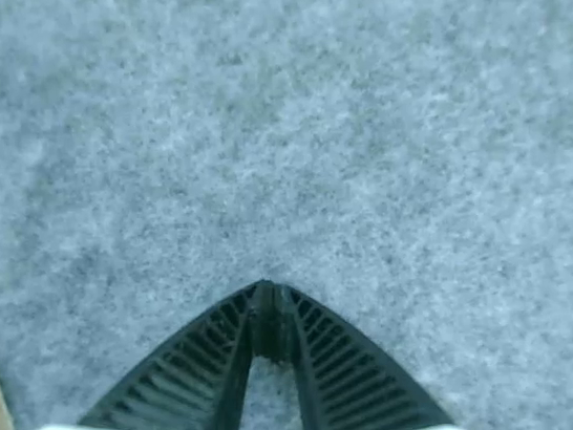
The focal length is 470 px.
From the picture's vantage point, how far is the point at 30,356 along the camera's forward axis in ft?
0.427

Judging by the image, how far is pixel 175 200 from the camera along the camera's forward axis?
12.1 cm

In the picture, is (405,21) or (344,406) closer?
(344,406)

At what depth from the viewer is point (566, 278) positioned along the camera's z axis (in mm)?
109

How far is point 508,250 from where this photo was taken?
11.0 centimetres

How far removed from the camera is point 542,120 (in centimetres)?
10.6

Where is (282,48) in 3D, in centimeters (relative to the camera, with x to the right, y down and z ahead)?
(-0.1, -4.0, 11.3)

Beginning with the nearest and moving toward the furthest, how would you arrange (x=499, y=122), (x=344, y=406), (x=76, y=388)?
(x=344, y=406) < (x=499, y=122) < (x=76, y=388)

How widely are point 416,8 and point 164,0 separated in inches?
2.37

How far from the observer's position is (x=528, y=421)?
11.3cm

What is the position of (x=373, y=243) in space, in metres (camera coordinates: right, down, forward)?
(0.021, 0.007, 0.115)

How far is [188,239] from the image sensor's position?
121 millimetres

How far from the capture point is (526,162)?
4.22 inches

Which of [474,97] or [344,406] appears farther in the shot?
[474,97]

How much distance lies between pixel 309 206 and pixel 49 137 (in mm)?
69

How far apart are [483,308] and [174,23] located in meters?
0.102

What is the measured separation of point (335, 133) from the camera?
0.371ft

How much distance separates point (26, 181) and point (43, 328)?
3.9cm

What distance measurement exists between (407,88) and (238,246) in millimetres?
56

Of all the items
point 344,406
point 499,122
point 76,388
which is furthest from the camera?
point 76,388

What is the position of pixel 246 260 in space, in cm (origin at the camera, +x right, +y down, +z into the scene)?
(-1.0, 1.1, 12.0)
